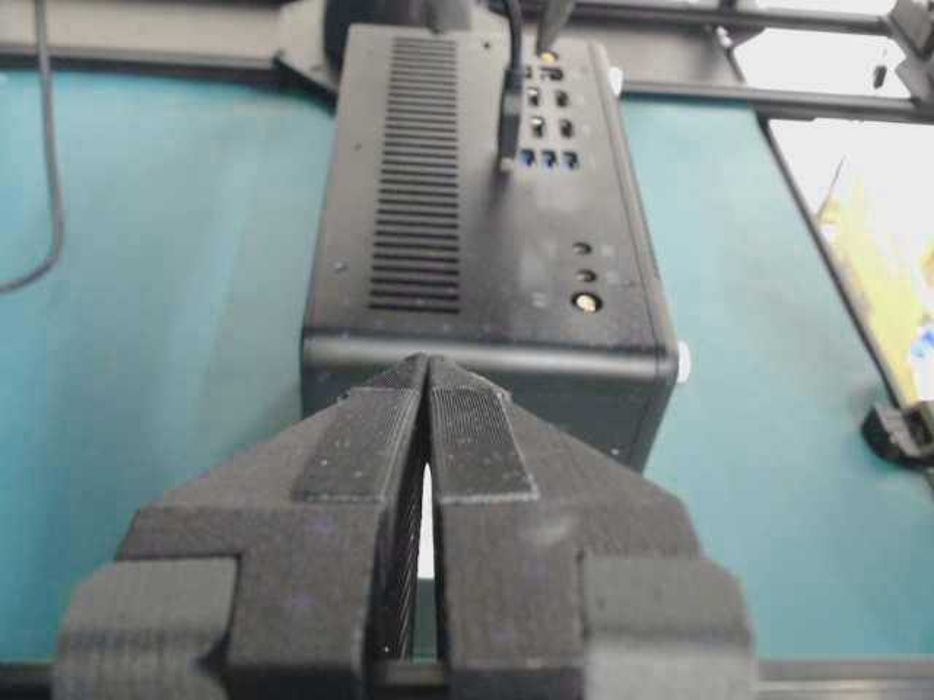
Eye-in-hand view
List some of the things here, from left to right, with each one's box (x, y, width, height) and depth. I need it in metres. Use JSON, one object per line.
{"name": "black cable", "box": [0, 0, 64, 293], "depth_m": 0.722}
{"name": "black usb plug", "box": [498, 67, 26, 102], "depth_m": 0.335}

